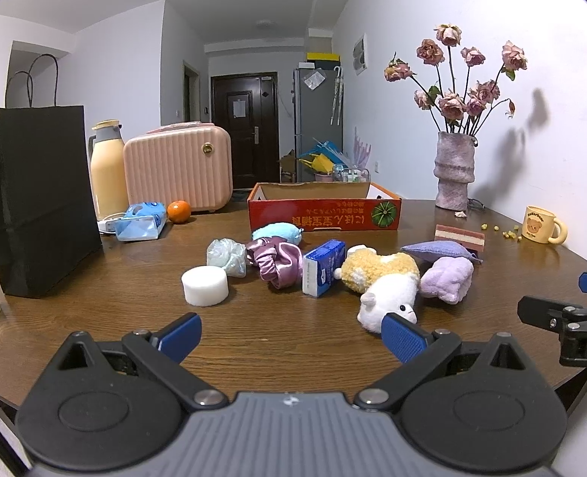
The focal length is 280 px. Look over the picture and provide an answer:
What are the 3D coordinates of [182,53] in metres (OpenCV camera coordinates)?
(-1.440, -2.432, 2.917)

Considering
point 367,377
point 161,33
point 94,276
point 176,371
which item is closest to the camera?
point 176,371

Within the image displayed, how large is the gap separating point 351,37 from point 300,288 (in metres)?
2.950

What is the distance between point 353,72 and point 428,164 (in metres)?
1.728

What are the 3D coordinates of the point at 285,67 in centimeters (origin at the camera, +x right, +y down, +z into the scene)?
(-13.0, -300.3, 433.2)

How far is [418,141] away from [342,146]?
191.6 cm

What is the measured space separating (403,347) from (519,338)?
0.865 ft

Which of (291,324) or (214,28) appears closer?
(291,324)

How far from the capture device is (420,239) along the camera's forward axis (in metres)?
0.550

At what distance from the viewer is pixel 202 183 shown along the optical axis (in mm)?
721

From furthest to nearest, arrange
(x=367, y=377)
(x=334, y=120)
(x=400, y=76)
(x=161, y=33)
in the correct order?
(x=334, y=120) → (x=161, y=33) → (x=400, y=76) → (x=367, y=377)

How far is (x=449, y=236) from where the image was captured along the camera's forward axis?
46.4cm

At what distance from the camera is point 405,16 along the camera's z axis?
119.0 cm

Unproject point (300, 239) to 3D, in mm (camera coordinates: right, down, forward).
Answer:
(13, 2, 515)

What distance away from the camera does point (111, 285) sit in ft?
1.250

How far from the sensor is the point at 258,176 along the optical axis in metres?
5.045

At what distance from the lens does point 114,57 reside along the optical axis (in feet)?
7.174

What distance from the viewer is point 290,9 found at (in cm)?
278.2

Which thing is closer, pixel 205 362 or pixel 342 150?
pixel 205 362

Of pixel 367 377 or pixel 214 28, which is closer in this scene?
pixel 367 377

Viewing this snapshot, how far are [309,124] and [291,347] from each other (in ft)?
10.439

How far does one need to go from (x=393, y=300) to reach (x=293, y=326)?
111 mm

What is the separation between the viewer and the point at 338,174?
2.422m
